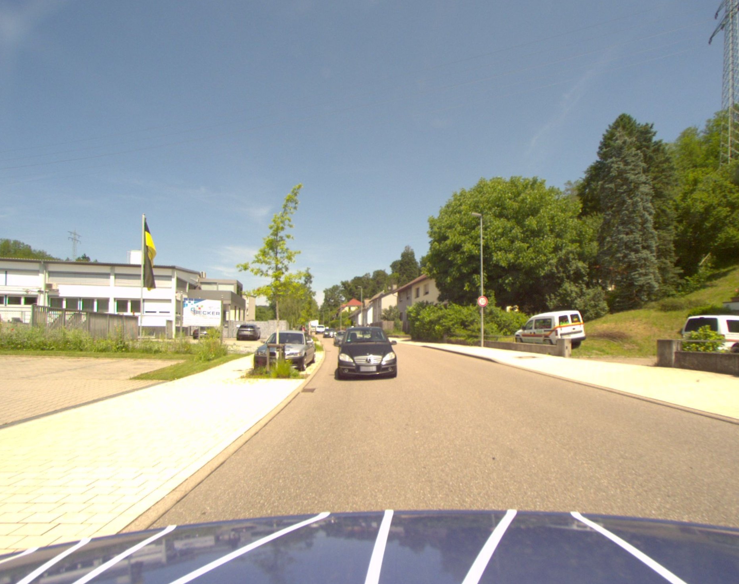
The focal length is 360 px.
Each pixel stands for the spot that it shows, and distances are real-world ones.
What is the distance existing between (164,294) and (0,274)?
12.5 meters

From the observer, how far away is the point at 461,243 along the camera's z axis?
1150 inches

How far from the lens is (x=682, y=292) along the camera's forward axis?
25309 millimetres

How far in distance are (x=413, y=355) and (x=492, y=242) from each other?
12.8 meters

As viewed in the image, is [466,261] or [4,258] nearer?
[466,261]

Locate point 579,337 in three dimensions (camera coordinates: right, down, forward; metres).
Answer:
(9.88, 2.15, 16.28)

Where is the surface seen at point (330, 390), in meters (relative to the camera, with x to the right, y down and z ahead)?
(-1.00, 2.65, 9.60)

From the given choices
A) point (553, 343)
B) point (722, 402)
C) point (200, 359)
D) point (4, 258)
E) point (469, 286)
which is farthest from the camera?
point (4, 258)

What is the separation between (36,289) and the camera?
1294 inches

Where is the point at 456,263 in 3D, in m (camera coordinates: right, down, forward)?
(7.24, -2.23, 29.44)

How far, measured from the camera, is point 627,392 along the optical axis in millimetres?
7644

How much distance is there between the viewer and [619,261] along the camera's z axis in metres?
24.0

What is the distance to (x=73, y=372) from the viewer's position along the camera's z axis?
1204cm

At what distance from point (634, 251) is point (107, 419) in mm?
28721

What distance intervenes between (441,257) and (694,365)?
2311 cm

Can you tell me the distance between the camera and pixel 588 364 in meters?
12.3

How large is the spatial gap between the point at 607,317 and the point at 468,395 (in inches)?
816

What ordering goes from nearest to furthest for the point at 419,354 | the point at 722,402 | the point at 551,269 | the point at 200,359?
1. the point at 722,402
2. the point at 200,359
3. the point at 419,354
4. the point at 551,269

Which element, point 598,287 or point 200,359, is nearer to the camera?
point 200,359

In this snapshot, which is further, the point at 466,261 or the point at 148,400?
the point at 466,261

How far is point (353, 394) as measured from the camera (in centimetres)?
888

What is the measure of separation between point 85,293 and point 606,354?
40.1m

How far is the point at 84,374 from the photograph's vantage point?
1166 cm
